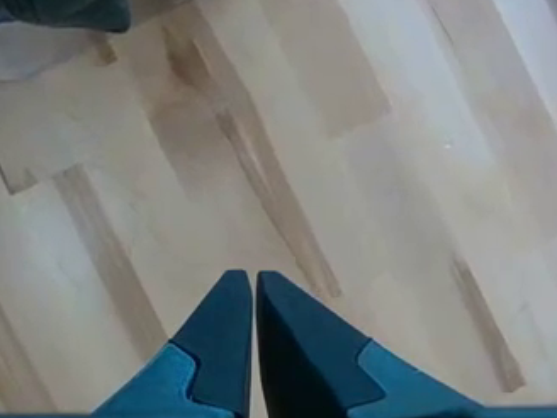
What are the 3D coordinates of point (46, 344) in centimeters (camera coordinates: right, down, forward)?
(-12.8, 7.5, 29.1)

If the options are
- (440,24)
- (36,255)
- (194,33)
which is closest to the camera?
(36,255)

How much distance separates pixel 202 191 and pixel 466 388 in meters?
0.19

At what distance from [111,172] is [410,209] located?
17.4cm

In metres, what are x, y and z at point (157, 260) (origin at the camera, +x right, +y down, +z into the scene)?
(-0.069, 0.029, 0.305)

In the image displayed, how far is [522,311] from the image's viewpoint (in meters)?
0.34

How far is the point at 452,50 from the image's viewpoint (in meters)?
0.34

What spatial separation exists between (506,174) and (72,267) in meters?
0.26

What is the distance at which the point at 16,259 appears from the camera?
290mm

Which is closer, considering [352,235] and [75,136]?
[75,136]

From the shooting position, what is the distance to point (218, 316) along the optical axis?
0.08 metres

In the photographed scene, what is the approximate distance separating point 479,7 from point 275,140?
149 mm

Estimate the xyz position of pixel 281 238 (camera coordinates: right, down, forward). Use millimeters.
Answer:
(0, 17, 318)

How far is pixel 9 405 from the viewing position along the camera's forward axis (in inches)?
11.23

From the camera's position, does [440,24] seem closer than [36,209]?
No

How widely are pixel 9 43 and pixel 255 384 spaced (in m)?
0.24

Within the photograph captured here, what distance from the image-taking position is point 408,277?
0.33 meters

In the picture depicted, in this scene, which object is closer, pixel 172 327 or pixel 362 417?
pixel 362 417

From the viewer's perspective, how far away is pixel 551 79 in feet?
1.16

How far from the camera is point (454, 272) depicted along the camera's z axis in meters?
0.34

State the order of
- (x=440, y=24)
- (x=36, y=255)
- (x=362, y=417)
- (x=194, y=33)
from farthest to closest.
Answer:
(x=440, y=24) > (x=194, y=33) > (x=36, y=255) > (x=362, y=417)

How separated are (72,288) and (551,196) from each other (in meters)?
0.29

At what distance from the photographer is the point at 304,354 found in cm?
7.4
